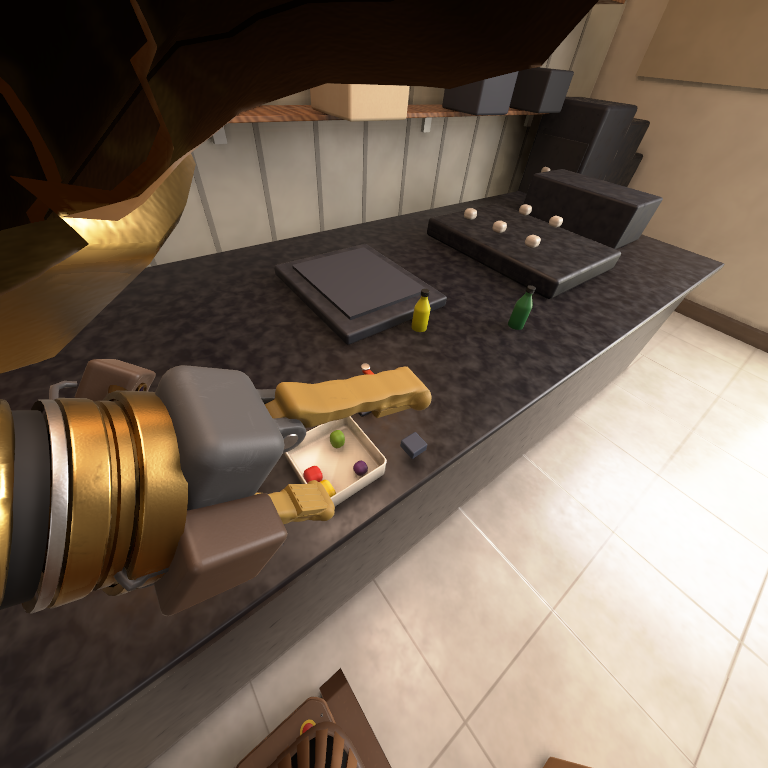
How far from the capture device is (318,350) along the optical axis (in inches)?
44.98

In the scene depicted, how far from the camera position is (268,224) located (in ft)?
6.690

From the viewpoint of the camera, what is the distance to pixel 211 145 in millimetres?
1641

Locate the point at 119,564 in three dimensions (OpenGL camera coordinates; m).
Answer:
(-0.079, -0.054, -0.098)

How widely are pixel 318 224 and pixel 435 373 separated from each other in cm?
167.2

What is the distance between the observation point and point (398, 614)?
1349 mm

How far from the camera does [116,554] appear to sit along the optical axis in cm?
9.5

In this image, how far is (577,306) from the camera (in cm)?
147.2

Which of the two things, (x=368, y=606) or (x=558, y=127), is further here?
(x=558, y=127)

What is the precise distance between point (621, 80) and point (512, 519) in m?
3.940

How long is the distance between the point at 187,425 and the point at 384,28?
11.3cm

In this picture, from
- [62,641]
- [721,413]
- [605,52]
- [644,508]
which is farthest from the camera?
[605,52]

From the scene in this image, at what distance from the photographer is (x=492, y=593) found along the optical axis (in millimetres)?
1425

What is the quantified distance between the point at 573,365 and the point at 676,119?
3.239m

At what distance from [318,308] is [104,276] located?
1.278 metres

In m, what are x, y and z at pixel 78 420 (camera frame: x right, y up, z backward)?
(-0.090, -0.011, -0.096)

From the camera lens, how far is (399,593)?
1401 millimetres

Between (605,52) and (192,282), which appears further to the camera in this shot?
(605,52)

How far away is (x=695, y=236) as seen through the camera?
2965mm

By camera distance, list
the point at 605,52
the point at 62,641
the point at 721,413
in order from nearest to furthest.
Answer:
the point at 62,641 → the point at 721,413 → the point at 605,52

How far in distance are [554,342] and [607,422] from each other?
4.184ft

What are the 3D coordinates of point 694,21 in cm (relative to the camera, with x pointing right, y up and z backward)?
(234.4, 273.7, -247.2)

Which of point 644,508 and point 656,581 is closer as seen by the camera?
point 656,581
